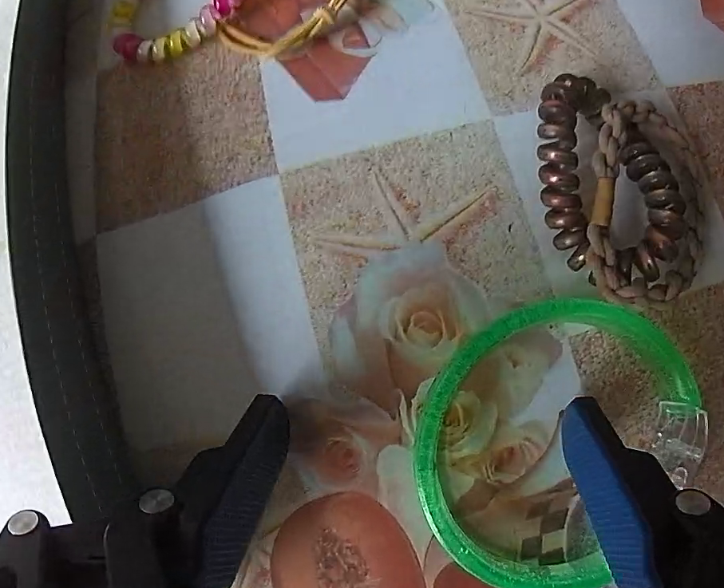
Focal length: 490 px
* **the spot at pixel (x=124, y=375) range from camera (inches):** 5
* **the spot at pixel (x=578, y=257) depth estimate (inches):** 5
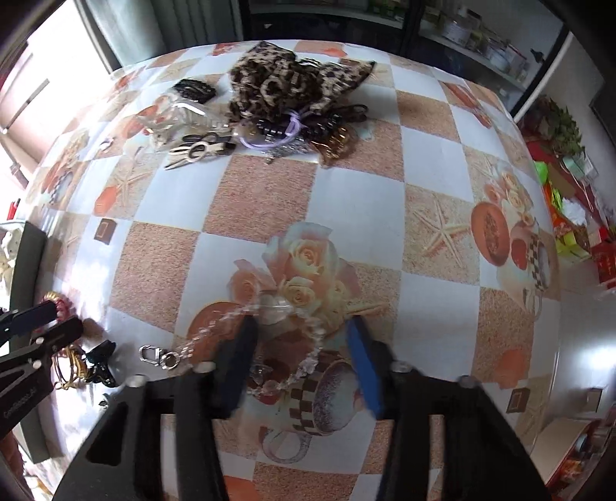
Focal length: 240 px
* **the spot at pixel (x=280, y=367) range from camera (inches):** 5
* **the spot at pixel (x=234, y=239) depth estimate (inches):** 6
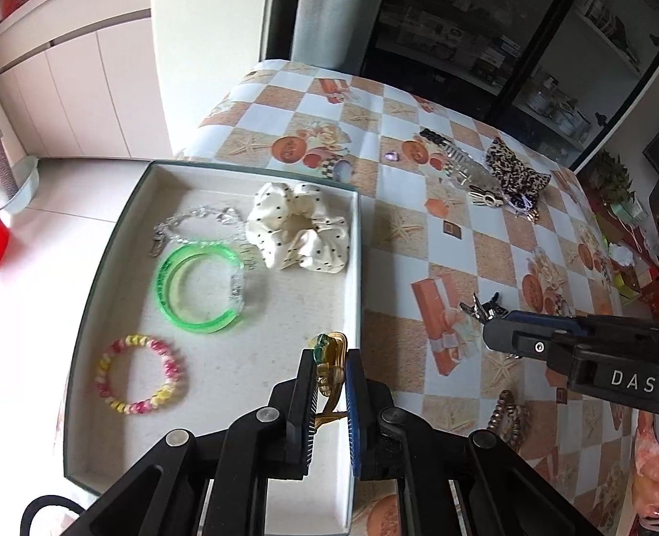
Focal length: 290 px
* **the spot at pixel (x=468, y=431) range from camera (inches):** 8
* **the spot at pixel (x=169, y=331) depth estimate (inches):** 8
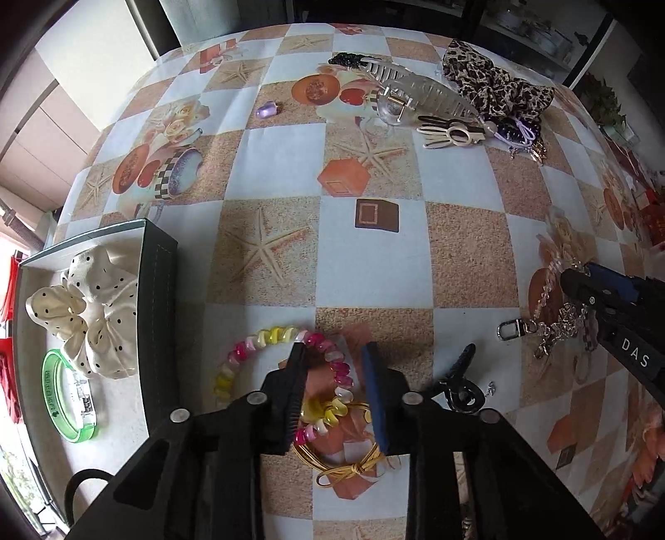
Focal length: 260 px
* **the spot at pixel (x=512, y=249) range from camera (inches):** 6
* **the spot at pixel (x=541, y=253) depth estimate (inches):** 6
